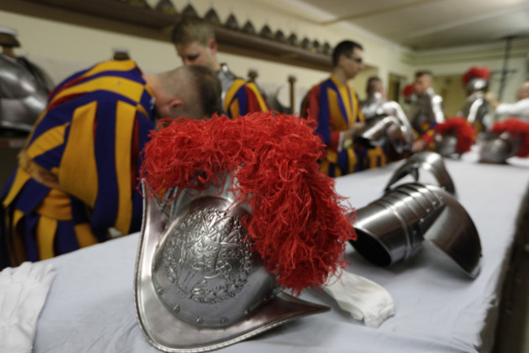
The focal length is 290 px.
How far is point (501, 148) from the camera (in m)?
2.08
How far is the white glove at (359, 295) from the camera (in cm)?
54.6
